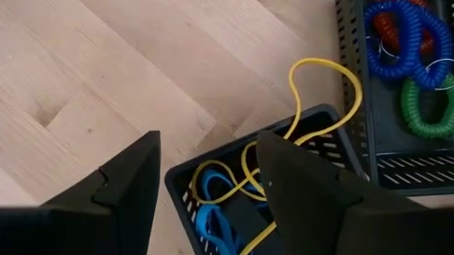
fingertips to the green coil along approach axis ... 103 millimetres.
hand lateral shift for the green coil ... 180 millimetres right.
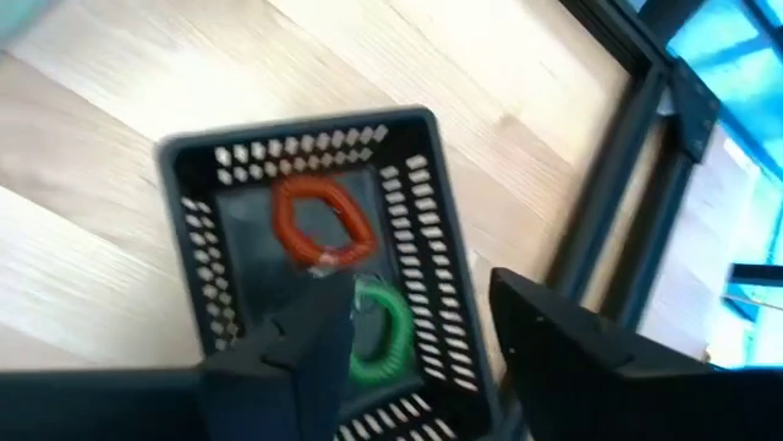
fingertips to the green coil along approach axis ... 69 millimetres.
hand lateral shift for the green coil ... 16 millimetres left.
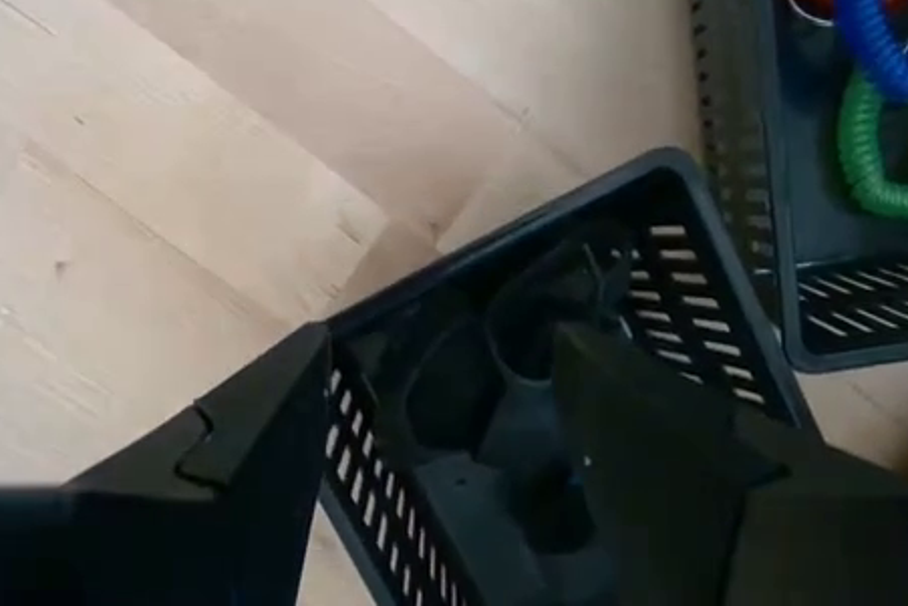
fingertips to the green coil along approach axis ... 95 millimetres.
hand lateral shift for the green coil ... 145 millimetres right.
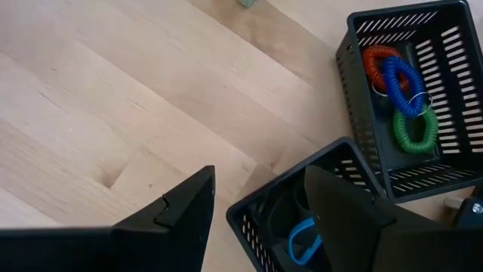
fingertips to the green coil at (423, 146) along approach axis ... 123 millimetres.
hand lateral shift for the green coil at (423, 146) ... 168 millimetres right.
